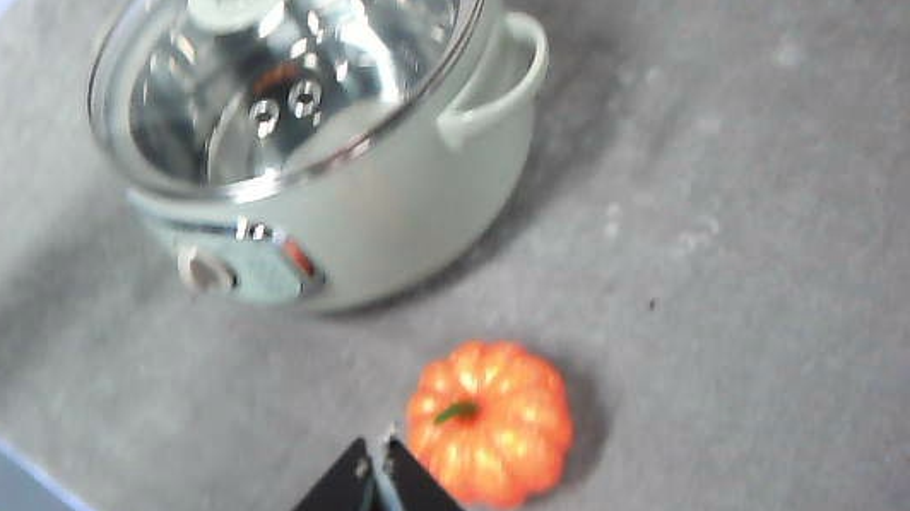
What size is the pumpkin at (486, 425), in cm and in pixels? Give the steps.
Real size ~ 8.0 cm
Endpoints: (406, 425), (573, 425)
Size in pixels = 573 - 406 = 167 px
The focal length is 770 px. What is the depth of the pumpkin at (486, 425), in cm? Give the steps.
Distance = focal length * real size / size in pixels = 770 * 8.0 / 167 = 36.9 cm
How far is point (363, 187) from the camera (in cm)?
37.6
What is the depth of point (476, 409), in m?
0.37
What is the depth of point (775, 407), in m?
0.37
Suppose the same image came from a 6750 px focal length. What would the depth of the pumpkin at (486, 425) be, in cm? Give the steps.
Distance = focal length * real size / size in pixels = 6750 * 8.0 / 167 = 323.4 cm
